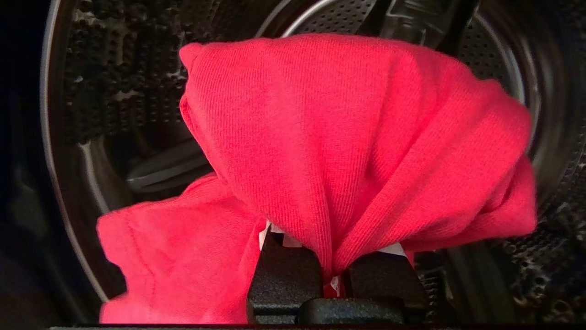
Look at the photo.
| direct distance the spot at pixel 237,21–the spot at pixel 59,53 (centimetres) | 16 |
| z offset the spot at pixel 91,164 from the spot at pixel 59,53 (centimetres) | 4 |
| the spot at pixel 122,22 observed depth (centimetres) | 23 |
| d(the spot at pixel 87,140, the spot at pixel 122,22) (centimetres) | 10 |
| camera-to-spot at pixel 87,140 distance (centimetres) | 23 |
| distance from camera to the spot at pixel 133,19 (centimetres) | 23 |
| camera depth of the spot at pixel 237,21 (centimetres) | 30 |
